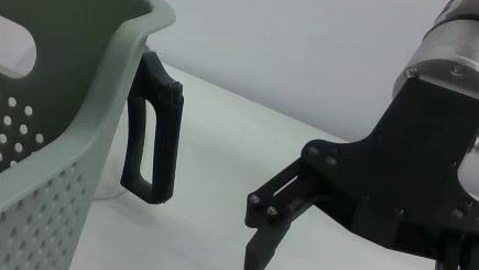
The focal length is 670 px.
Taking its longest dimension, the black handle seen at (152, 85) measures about 102 mm.
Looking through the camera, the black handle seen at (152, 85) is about 462 mm away.
